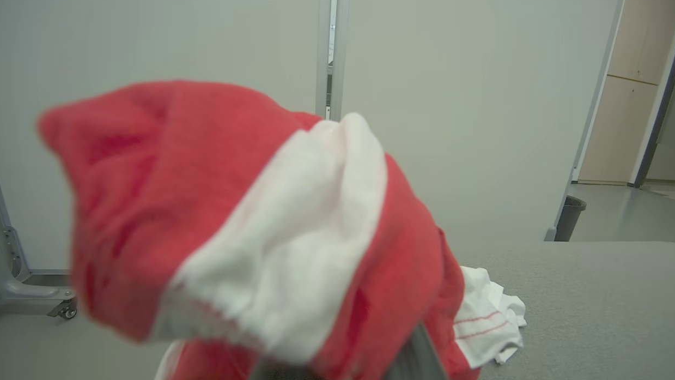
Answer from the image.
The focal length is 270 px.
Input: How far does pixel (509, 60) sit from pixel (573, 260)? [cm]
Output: 69.6
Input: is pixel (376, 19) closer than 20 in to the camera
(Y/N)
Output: N.
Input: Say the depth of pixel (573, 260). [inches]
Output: 20.6
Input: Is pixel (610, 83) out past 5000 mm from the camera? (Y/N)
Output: N.
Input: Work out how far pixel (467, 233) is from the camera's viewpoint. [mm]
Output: 1044
